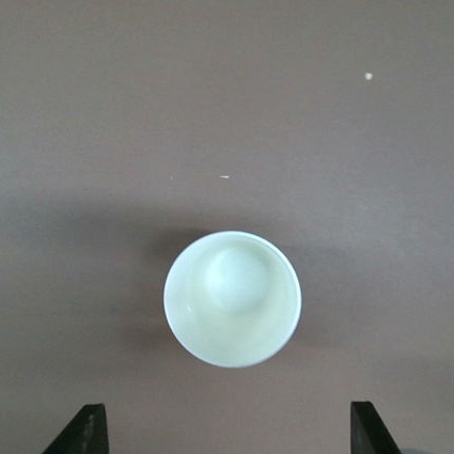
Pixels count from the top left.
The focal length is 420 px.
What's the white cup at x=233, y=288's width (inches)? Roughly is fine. Edge to edge, the white cup at x=233, y=288 spans 3 in.
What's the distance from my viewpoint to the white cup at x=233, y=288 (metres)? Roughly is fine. Seen from the camera, the white cup at x=233, y=288 lies at a depth of 0.31 m.
